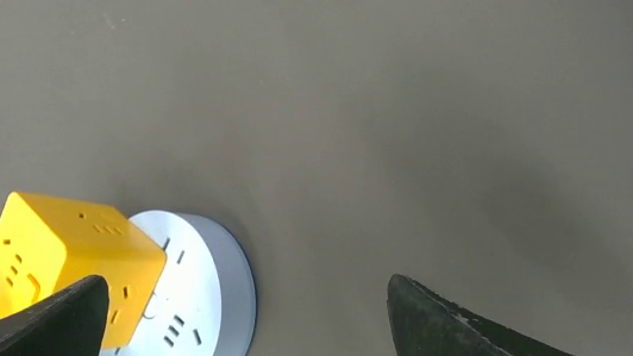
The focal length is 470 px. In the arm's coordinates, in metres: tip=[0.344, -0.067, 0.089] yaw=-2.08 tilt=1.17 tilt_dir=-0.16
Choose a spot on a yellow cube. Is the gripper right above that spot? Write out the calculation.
Yellow cube: at (51, 242)
Where the gripper would land: (356, 291)
Error right in the image: about -0.097 m
Error up in the image: about 0.020 m
Image right, in the arm's axes = (cos(yaw), sin(yaw)) = (cos(-2.08), sin(-2.08)) = (-0.487, -0.873)
Image up, in the arm's axes = (-sin(yaw), cos(yaw)) = (0.873, -0.487)
Move = error right * image right + error up * image up = -0.097 * (-0.487, -0.873) + 0.020 * (0.873, -0.487) = (0.065, 0.075) m
Target = tip + move = (0.344, -0.067) + (0.065, 0.075) = (0.409, 0.008) m
Length of the move = sqrt(0.065^2 + 0.075^2) = 0.099 m
Lined up (within 0.02 m)? 0.099 >= 0.02, so no
